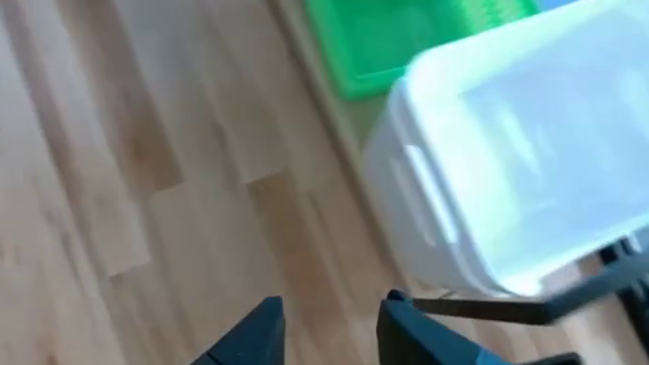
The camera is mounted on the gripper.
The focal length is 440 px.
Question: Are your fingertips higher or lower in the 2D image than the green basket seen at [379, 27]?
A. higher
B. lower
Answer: B

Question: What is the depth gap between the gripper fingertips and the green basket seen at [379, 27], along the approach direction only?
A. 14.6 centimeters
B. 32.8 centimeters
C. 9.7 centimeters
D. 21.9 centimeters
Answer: B

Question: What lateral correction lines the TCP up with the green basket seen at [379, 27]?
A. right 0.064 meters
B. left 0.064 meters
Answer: A

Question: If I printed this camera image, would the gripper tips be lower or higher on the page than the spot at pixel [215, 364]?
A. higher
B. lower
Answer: A

